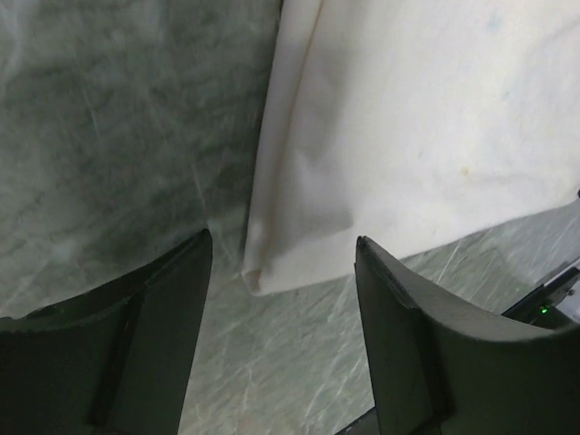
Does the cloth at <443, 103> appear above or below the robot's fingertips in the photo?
above

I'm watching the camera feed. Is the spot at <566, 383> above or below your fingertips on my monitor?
below

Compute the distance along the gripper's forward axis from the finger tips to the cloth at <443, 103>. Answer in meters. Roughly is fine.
roughly 0.06 m

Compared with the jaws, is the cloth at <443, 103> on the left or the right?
right

